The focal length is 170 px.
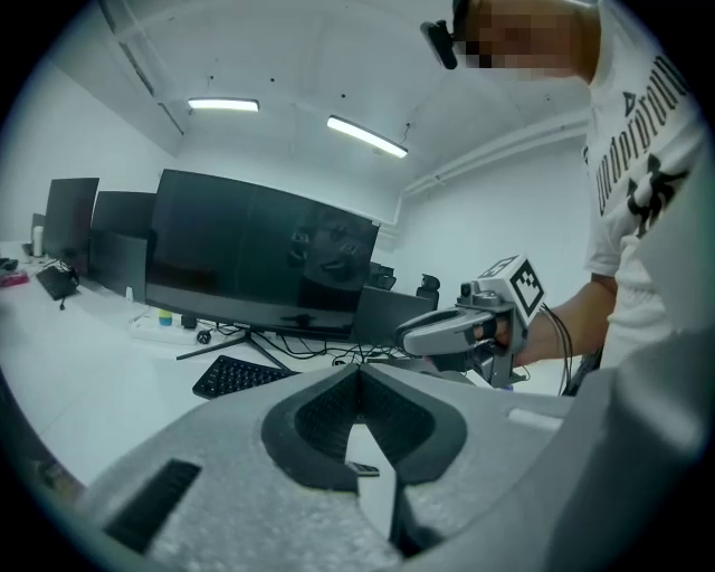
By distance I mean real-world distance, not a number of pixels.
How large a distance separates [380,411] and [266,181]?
3.762 m

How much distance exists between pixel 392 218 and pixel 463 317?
12.336 feet

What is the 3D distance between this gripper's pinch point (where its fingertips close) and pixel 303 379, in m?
0.048

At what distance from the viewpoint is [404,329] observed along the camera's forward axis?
0.193m

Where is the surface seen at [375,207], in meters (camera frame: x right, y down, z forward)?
(0.388, -1.603, 3.417)

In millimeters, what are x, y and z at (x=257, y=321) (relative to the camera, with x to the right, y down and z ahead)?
(-267, 104, 406)

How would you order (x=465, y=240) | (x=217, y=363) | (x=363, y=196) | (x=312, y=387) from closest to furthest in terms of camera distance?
(x=312, y=387) < (x=217, y=363) < (x=465, y=240) < (x=363, y=196)

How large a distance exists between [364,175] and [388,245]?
162.6cm

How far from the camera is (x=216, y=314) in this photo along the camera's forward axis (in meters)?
0.362

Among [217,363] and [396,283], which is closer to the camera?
[217,363]

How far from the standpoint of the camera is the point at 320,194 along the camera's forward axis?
120.55 inches

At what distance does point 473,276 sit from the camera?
2.028m

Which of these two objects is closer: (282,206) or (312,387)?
(312,387)

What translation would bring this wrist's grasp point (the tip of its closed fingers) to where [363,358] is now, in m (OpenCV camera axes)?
(0.013, 0.219, 0.464)

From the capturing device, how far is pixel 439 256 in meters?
2.618

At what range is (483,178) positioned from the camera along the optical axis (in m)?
1.924

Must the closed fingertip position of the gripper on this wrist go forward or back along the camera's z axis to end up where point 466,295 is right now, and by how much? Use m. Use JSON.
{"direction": "forward", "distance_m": 0.101}

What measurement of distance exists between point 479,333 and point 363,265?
35.9 cm

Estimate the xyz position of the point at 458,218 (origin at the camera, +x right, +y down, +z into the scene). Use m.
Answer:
(1.583, -1.003, 2.331)

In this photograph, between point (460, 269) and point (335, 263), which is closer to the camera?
point (335, 263)

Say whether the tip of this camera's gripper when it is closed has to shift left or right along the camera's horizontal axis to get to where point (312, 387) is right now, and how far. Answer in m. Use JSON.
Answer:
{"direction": "left", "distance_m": 0.029}

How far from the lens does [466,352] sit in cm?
18.1

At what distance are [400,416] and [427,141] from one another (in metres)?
3.423

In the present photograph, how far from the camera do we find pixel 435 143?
219.9 cm

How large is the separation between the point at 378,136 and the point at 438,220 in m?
1.677

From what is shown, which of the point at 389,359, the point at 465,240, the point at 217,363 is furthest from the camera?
the point at 465,240

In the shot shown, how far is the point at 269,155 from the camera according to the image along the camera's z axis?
2.607 metres
